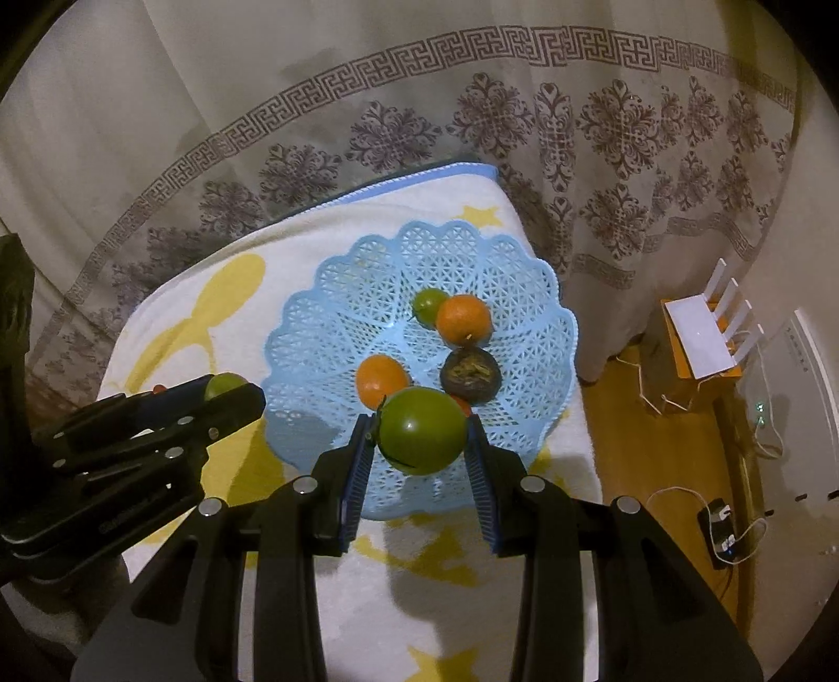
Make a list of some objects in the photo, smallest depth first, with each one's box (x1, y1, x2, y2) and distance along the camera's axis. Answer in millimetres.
1. white yellow towel: [100, 164, 601, 682], 156 mm
2. orange fruit: [356, 354, 411, 410], 213 mm
3. orange fruit: [435, 294, 492, 346], 217 mm
4. light blue plastic basket: [263, 221, 578, 520], 271 mm
5. orange cardboard box: [640, 300, 742, 413], 647 mm

